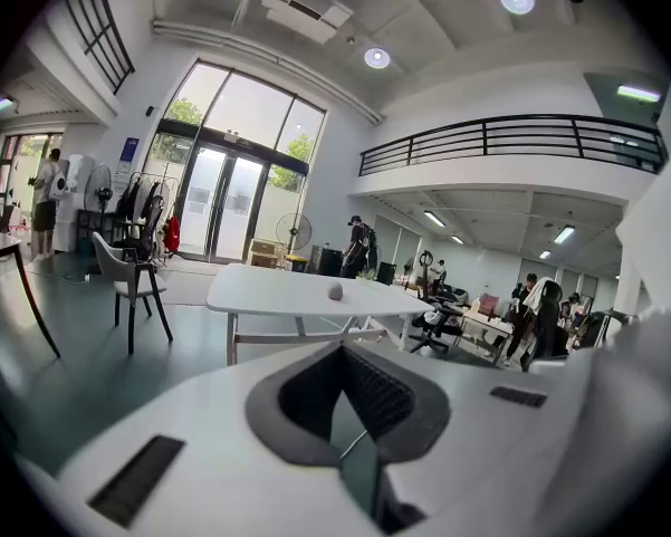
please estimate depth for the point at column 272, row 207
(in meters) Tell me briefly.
The depth is 3.56 metres.
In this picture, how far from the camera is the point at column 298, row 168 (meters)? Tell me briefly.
About 3.54 metres from the camera.
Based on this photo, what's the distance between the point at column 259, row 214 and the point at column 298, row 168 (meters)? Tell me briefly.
About 1.43 metres, straight-line.
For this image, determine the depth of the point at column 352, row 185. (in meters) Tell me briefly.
Approximately 4.14 metres.
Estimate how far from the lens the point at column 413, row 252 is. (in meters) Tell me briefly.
The point at column 413, row 252 sits about 6.86 metres away.
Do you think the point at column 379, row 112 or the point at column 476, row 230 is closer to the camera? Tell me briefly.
The point at column 379, row 112, by the look of it.
